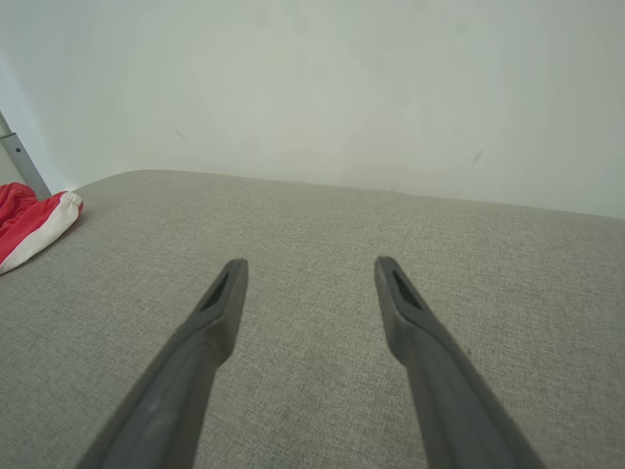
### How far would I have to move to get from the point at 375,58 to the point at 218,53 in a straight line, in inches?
10.4 inches

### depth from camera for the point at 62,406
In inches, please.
6.7 inches

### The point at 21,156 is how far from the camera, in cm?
85.7 centimeters

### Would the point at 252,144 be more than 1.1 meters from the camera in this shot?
no

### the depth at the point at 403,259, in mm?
239 millimeters

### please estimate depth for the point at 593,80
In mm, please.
333 millimeters

